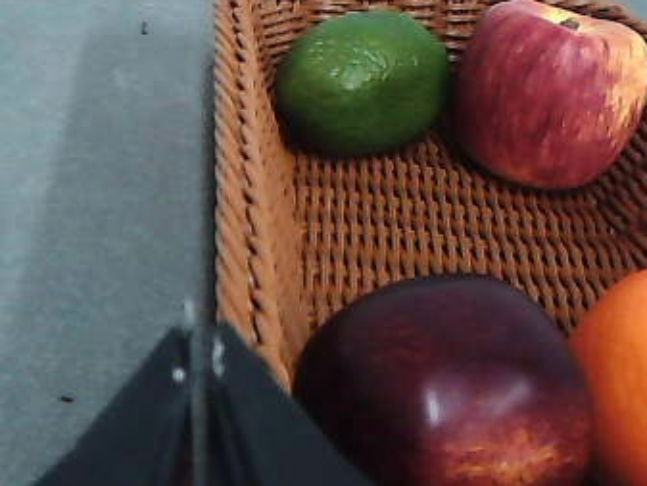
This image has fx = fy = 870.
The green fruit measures 7 centimetres across.
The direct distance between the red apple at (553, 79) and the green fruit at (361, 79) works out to 7 centimetres.
